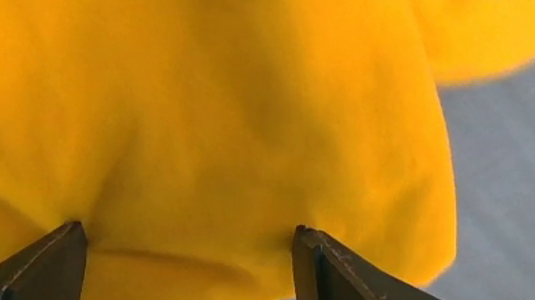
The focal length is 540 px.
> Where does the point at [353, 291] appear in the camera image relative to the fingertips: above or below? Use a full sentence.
The point at [353, 291] appears below the fingertips in the camera image.
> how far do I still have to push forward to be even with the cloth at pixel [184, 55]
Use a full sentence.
Only counting the approach direction, the cloth at pixel [184, 55] is forward of the fingertip plane by 1.7 inches.
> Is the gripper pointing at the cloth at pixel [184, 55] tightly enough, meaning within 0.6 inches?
No
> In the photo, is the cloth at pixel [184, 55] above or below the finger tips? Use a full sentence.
In the photo, the cloth at pixel [184, 55] is above the finger tips.
